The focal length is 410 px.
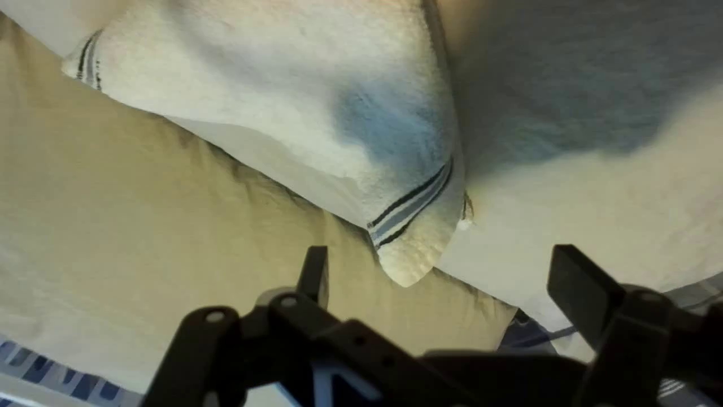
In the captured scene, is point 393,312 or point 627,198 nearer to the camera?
point 627,198

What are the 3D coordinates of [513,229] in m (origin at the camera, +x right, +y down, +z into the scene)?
(0.108, 0.017, 0.300)

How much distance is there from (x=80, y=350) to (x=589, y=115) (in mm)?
551

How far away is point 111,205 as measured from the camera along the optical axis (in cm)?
37.7

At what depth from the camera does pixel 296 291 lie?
0.389 ft

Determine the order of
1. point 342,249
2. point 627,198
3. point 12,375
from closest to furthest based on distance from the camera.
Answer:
1. point 627,198
2. point 342,249
3. point 12,375

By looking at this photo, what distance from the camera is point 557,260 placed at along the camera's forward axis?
0.157m

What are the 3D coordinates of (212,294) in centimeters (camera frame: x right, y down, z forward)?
(-15.2, 8.9, 41.4)

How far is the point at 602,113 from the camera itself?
8.78 inches

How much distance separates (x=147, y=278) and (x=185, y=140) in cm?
14.5

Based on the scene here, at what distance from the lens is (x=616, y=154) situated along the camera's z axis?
0.776 feet

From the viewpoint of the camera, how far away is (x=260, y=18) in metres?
0.190

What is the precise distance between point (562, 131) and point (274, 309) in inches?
7.72

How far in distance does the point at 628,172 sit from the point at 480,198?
0.087 m

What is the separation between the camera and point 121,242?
15.45 inches

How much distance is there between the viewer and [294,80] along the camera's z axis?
0.687 feet

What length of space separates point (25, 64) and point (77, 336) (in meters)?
0.285

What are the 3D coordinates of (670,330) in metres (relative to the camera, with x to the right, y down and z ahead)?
(0.077, 0.032, 0.105)

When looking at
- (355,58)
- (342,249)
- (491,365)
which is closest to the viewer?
(491,365)

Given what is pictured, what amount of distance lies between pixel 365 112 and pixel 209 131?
182 millimetres

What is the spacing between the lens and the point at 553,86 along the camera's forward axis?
0.219 meters

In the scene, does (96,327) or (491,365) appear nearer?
(491,365)

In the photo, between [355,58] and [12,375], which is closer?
[355,58]
